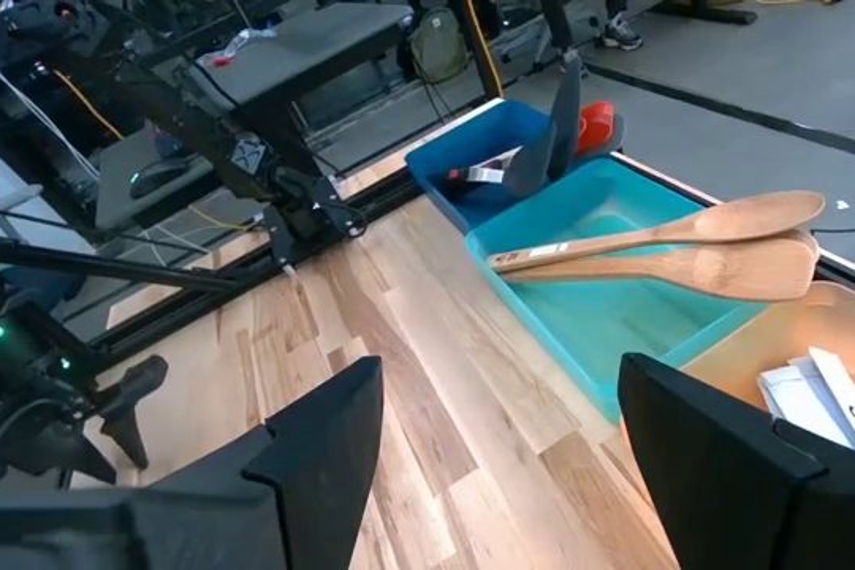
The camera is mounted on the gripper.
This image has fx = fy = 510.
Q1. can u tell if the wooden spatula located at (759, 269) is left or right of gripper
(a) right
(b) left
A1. a

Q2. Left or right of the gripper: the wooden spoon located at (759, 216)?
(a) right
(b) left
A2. a

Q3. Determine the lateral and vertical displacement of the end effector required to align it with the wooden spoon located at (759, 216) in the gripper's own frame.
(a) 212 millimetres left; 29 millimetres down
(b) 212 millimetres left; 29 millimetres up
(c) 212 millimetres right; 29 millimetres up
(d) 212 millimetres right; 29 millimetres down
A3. d

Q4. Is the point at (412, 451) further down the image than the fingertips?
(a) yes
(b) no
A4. a

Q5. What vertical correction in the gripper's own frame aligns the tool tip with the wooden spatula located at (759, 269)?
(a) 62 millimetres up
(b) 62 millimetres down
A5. b

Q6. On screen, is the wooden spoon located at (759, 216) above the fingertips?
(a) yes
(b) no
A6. a

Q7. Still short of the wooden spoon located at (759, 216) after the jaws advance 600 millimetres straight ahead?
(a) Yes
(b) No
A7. b

